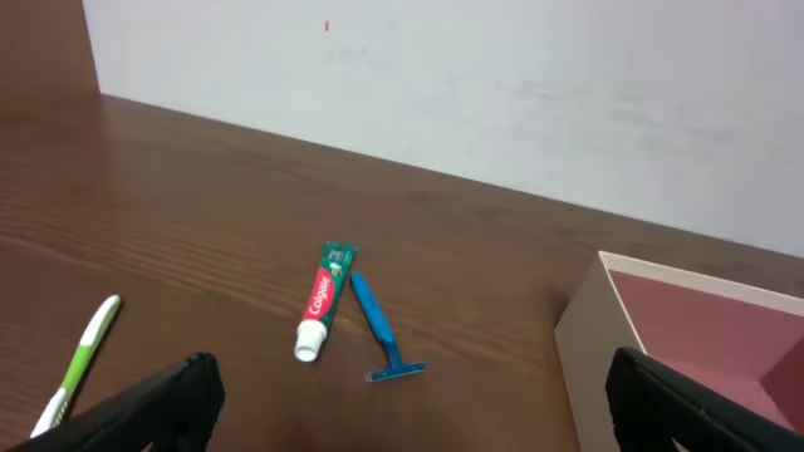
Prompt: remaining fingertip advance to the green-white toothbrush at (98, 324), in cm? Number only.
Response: 14.6

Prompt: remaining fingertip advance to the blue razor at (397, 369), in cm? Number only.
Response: 14.7

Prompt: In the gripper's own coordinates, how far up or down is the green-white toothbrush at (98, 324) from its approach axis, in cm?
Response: down 10.8

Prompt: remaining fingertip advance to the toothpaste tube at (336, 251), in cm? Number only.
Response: 26.7

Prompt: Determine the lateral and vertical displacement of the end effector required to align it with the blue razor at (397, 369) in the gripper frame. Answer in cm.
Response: left 0.5, then down 14.8

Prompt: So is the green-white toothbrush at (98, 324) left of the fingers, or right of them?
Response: left

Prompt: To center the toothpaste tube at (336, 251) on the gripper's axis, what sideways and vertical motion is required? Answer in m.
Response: left 0.066, then down 0.119

